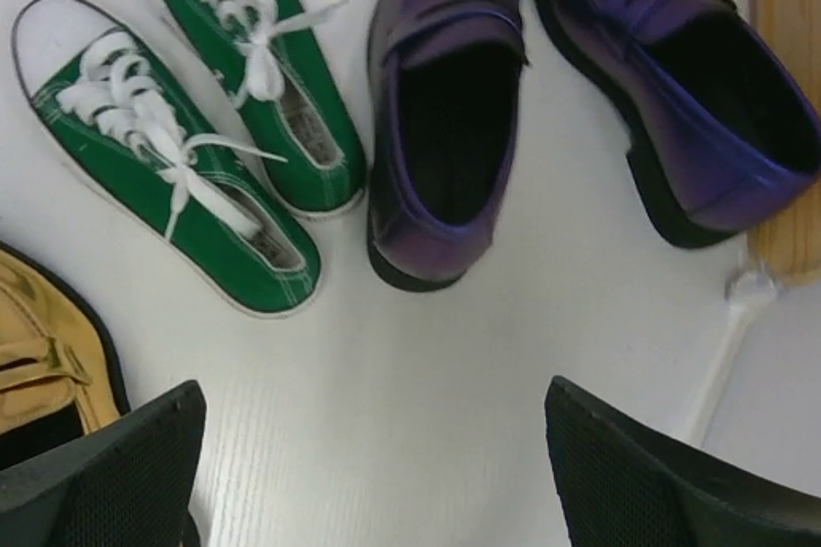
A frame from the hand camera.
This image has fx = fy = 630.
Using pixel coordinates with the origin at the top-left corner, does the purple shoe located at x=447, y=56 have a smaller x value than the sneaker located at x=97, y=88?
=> no
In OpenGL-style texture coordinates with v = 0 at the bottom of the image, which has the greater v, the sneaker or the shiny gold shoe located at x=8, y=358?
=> the sneaker
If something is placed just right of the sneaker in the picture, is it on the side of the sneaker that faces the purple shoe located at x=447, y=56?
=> yes
